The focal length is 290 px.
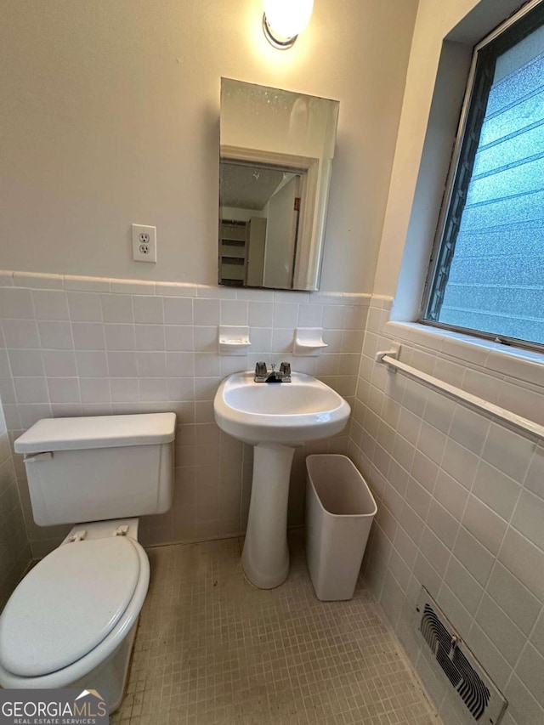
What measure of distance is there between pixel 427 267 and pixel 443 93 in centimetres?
55

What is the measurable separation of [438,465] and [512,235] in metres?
0.73

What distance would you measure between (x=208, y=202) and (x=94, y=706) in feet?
4.90

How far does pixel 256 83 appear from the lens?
0.96 meters

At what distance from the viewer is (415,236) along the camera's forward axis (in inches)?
42.3

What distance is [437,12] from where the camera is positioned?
938mm

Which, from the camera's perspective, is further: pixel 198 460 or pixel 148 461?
pixel 198 460

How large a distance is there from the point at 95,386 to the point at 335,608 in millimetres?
1301

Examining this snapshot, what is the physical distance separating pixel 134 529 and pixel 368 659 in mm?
952

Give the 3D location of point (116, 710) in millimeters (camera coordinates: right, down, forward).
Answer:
(-463, 1035, 860)

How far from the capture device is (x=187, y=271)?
107 cm

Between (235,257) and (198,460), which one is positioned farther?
(198,460)

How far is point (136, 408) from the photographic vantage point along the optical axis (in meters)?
1.17

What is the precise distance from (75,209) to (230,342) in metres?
0.67

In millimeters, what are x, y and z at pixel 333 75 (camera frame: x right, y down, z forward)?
(215, -1004, 1013)

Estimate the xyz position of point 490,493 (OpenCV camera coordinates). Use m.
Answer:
(0.55, 0.33, 0.74)

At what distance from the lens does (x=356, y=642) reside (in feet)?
3.49

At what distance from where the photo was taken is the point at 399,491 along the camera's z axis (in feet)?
3.51

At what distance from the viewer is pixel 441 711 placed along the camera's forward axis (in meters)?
0.87

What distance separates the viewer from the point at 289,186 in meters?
1.08

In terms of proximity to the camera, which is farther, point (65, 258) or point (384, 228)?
point (384, 228)
